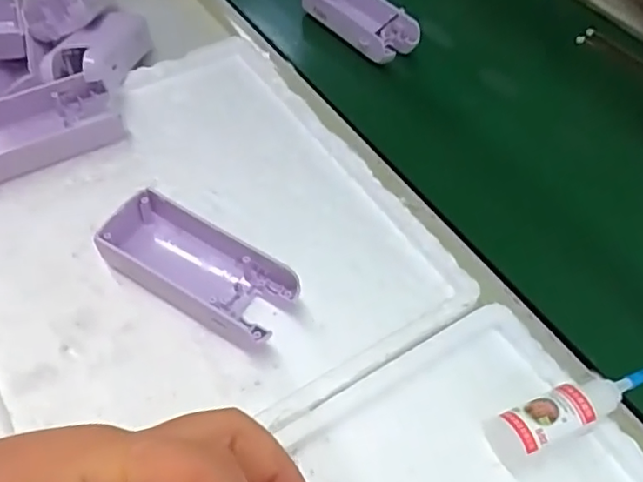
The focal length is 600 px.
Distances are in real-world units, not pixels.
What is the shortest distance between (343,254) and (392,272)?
0.031 m

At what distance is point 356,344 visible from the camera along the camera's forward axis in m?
0.316

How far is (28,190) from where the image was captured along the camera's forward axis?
14.50 inches

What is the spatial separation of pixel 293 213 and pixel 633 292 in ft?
0.739

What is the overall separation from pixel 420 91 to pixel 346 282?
21.7 cm

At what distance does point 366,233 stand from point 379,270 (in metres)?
0.026

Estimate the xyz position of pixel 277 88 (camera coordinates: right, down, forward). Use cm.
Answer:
(-3.2, -11.0, 43.0)

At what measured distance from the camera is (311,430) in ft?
0.932

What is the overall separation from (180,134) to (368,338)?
0.198m

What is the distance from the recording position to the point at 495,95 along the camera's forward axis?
0.488 meters

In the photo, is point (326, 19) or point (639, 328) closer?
point (639, 328)

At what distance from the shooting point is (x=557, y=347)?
0.350 meters

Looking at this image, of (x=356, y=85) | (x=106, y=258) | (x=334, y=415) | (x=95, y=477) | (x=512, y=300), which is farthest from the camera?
(x=356, y=85)

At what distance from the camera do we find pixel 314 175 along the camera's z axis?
389 mm

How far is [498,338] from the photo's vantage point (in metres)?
0.323

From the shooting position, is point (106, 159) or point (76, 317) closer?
point (76, 317)

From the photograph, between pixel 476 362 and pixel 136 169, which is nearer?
pixel 476 362

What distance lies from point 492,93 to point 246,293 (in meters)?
0.282

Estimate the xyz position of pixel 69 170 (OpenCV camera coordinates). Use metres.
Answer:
(-0.163, -0.045, 0.378)

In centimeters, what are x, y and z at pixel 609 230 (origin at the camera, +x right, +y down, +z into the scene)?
(19.7, -0.7, 41.8)

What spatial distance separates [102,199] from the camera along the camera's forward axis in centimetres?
36.9

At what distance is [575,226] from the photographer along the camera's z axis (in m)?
0.423

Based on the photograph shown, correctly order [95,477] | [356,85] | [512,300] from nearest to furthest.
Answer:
1. [95,477]
2. [512,300]
3. [356,85]
